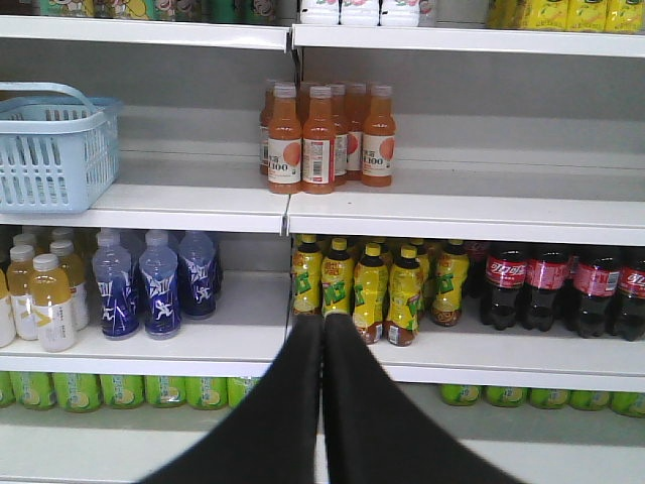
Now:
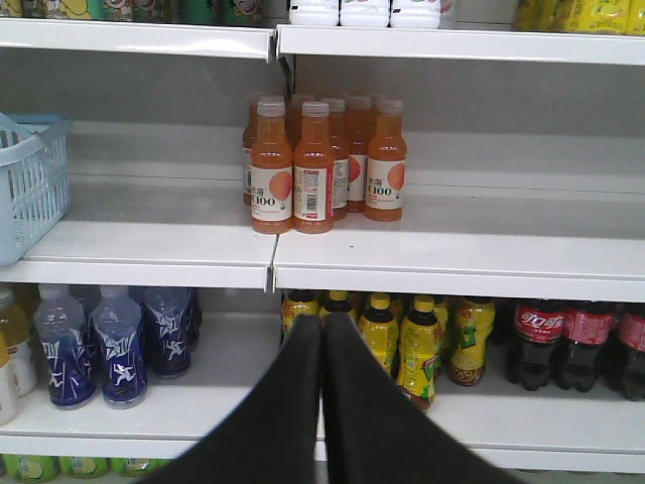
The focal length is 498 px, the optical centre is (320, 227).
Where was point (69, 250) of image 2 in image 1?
[125, 203]
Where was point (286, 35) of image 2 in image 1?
[299, 32]
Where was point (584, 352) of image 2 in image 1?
[543, 296]
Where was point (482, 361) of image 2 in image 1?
[458, 304]
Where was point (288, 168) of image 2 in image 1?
[298, 140]
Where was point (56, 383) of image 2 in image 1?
[109, 317]
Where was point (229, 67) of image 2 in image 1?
[247, 59]
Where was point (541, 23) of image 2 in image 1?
[504, 23]
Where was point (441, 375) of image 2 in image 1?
[425, 318]
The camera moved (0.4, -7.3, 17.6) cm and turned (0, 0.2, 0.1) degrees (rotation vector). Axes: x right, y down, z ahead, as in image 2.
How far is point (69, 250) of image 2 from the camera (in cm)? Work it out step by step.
In image 1: (125, 203)
Lens distortion: small
Corrected for the turn = (125, 203) rotated by (0, -0.2, -0.1) degrees = (123, 203)
Parallax in x = 123 − 69 = 54 px
Pixels from centre = 123 − 320 = -197 px
Depth = (focal length × move right − pixels from centre × move ahead) ÷ parallax = (498 × 0.4 − (-197) × 17.6) ÷ 54 = (199.2 − (-3467.2)) ÷ 54 = 3666.4 ÷ 54 = 67.9 cm
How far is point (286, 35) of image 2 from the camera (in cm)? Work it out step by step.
In image 1: (299, 32)
Lens distortion: small
Corrected for the turn = (299, 32) rotated by (0, -0.2, -0.1) degrees = (297, 32)
Parallax in x = 297 − 286 = 11 px
Pixels from centre = 297 − 320 = -23 px
Depth = (focal length × move right − pixels from centre × move ahead) ÷ parallax = (498 × 0.4 − (-23) × 17.6) ÷ 11 = (199.2 − (-404.8)) ÷ 11 = 604 ÷ 11 = 54.9 cm
